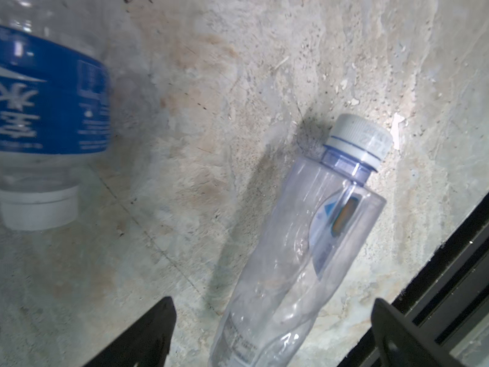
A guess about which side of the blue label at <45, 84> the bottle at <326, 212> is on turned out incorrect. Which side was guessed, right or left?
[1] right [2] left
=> [2]
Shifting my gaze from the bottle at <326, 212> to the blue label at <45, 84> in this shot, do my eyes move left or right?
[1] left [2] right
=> [1]
